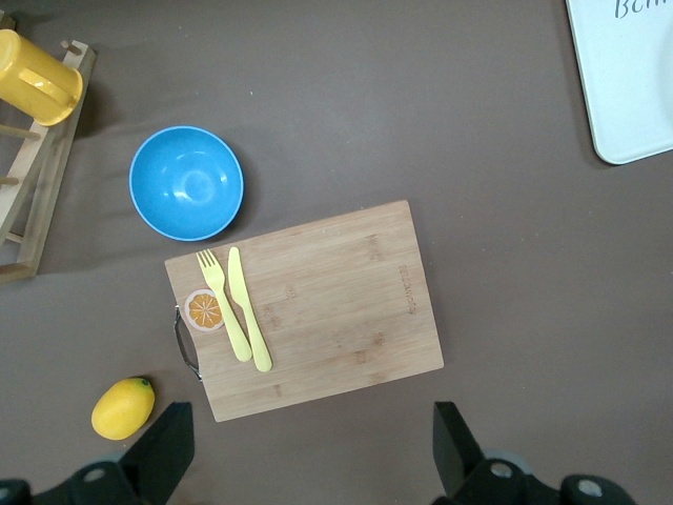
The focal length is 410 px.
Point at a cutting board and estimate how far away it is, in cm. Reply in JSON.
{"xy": [338, 286], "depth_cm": 54.1}
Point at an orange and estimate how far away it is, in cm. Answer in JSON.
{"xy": [202, 309], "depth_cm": 53.8}
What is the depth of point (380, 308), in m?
0.547
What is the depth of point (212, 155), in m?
0.504
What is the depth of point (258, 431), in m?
0.580
